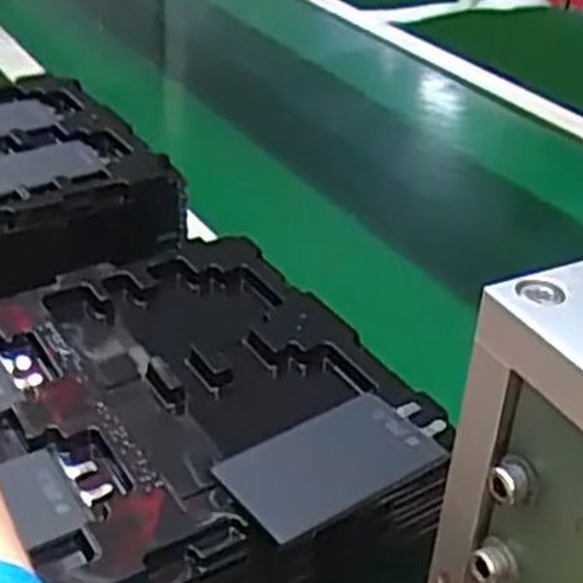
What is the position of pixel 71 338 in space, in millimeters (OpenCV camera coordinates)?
(-115, 25, 483)

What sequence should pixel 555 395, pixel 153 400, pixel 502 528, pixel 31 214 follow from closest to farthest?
1. pixel 555 395
2. pixel 502 528
3. pixel 153 400
4. pixel 31 214

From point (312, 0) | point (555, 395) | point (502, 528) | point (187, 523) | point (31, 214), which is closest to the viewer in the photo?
point (555, 395)

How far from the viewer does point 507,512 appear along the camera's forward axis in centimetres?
19.8

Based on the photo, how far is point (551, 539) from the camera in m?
0.19

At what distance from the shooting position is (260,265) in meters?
0.54

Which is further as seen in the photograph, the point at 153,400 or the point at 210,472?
the point at 153,400

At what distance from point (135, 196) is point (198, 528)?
0.28 m

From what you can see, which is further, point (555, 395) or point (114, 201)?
point (114, 201)

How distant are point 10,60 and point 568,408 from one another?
38.03 inches

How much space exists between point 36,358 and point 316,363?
0.14 meters

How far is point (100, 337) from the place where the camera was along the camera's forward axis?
488 millimetres

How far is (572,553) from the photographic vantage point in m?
0.18

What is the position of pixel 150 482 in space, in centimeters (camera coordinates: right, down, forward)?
(-5.9, 8.0, 38.5)

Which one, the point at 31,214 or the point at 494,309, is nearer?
the point at 494,309

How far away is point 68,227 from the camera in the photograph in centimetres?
57.5

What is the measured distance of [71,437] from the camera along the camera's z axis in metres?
0.41

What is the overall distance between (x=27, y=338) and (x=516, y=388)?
1.129ft

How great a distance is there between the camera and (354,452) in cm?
39.5

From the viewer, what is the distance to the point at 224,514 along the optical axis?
1.207ft

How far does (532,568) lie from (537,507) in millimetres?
16

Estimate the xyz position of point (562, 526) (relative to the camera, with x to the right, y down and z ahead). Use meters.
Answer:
(0.055, 0.048, 0.184)

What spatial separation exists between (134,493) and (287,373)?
119 millimetres
